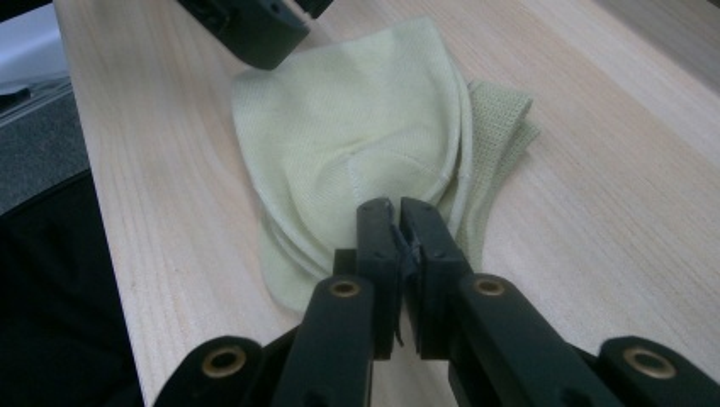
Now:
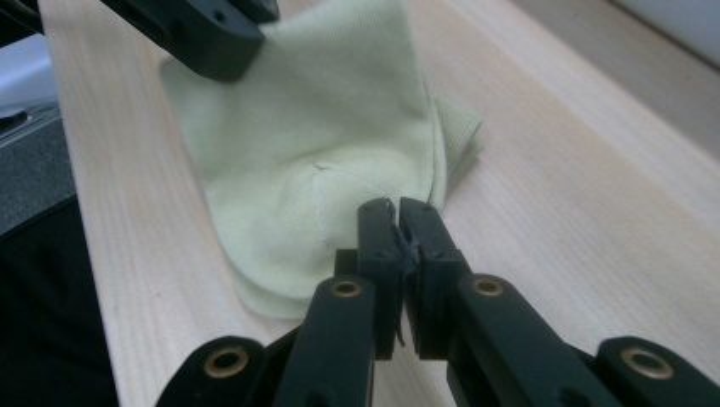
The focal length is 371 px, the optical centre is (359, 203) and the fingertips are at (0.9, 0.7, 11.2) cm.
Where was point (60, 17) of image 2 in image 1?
out of view
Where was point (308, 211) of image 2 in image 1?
[345, 193]
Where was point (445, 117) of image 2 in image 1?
[490, 98]
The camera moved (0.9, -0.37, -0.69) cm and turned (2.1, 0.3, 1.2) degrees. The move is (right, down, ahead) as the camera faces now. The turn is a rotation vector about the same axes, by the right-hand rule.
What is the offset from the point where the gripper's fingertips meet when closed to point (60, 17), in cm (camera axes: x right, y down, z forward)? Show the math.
Match in image 1: out of view, so can't triangulate
Estimated depth ≈ 21.6 cm
Right of the camera ≈ -17.6 cm
Down from the camera ≈ -10.9 cm
From the fingertips = (right, down, depth) − fingertips = (-17.6, -10.9, 21.6) − (0.9, 0.7, 11.2) = (-18.5, -11.6, 10.4) cm
Between the fingers? no
